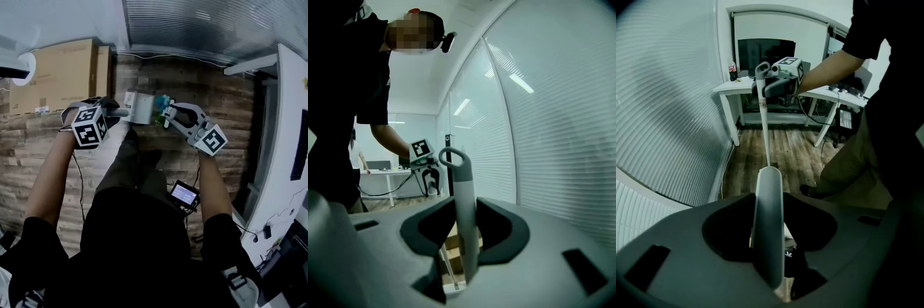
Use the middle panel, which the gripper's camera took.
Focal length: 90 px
So how far away from us is the spot at pixel [482, 186] in this picture?
[A] 3 feet
[B] 1 foot
[A]
closest to cam between the spot at pixel [440, 102] and the spot at pixel [452, 74]?
[A] the spot at pixel [440, 102]
[B] the spot at pixel [452, 74]
[B]
How far apart, point to point, are the spot at pixel [440, 102] and the spot at pixel [527, 104]?
[A] 21 feet
[B] 10 feet
[C] 7 feet
[D] 15 feet
[C]
